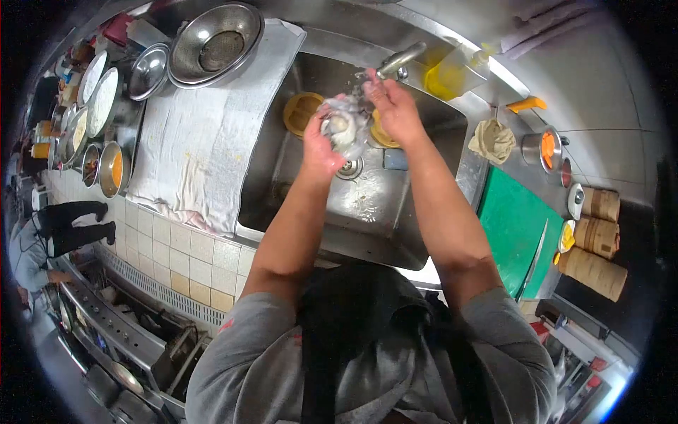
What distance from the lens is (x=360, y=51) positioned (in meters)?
0.431

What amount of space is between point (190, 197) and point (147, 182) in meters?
0.159

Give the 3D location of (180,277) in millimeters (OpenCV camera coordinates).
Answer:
(-1250, 507, 1320)

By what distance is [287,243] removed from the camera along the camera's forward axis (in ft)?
1.106

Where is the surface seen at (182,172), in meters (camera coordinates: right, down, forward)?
(-0.402, -0.104, 0.445)

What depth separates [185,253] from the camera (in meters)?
1.292

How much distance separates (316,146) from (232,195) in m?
0.247

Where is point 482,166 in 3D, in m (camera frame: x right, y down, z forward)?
(0.406, -0.130, 0.508)

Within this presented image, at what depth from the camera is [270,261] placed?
1.077 feet

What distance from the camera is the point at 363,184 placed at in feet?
2.617

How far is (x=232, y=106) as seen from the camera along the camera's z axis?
1.394 feet

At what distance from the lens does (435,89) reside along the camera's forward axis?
1.424ft

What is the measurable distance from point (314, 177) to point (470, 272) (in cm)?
30.0

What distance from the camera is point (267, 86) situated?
16.65 inches

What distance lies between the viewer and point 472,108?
47.8 centimetres
